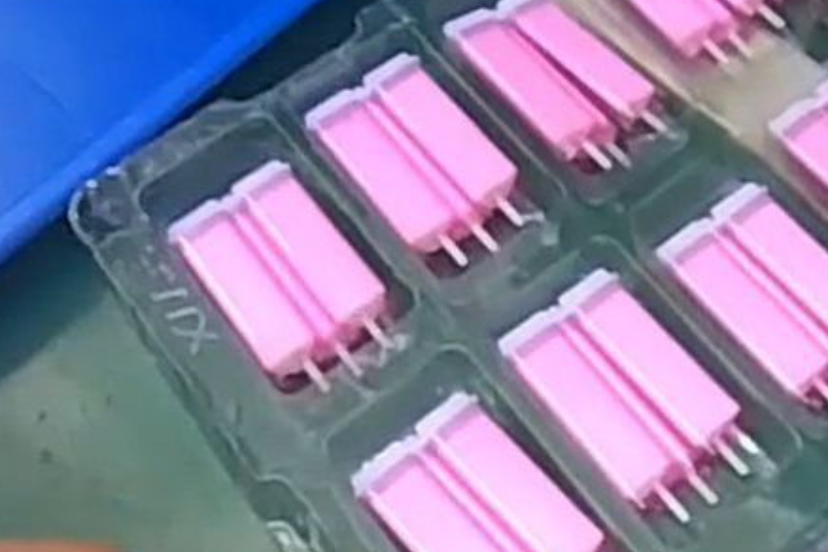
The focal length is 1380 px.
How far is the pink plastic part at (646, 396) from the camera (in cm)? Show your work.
Endpoints: (550, 305), (717, 502)
Actual size ≈ 7.2 cm
Size in the image = √((717 − 550)² + (502 − 305)²) = 258 px
Distance from the camera = focal length × actual size / size in the image = 1380 × 7.2 / 258 = 38.5 cm
